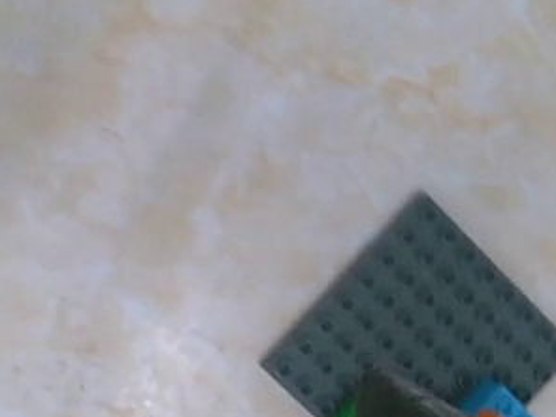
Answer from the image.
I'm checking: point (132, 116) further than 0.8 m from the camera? No
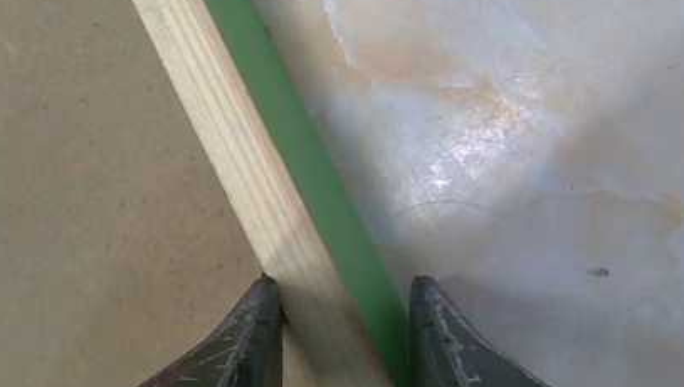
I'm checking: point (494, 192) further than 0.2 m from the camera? No
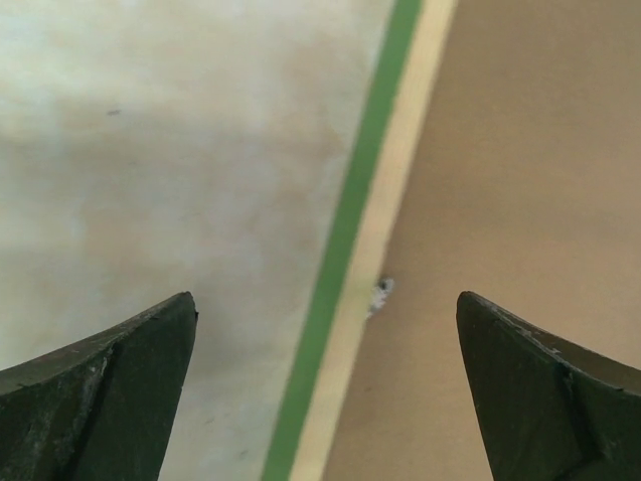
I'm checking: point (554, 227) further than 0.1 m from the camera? Yes
